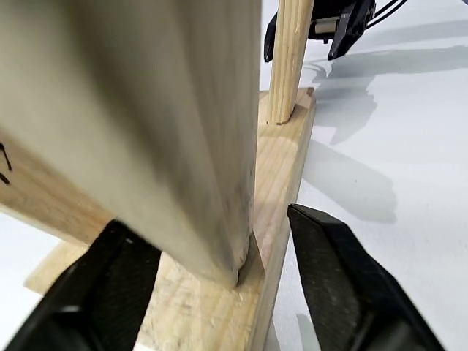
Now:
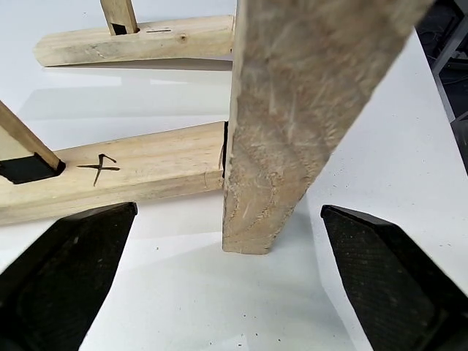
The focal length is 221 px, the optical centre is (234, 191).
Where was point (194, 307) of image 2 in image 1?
out of view
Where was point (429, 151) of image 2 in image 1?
out of view
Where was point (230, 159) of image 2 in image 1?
moved
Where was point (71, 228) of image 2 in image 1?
on the gripper
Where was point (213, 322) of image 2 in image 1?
out of view
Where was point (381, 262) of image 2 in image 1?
on the gripper
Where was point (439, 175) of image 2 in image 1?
out of view
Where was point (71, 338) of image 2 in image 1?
on the gripper
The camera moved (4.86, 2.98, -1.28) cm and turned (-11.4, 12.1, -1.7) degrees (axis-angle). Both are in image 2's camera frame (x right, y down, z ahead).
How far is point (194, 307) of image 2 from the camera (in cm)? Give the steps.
In image 1: out of view, so can't triangulate
Estimated depth ~ 10.9 cm
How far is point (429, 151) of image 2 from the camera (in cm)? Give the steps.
In image 1: out of view, so can't triangulate
Estimated depth ~ 14.9 cm
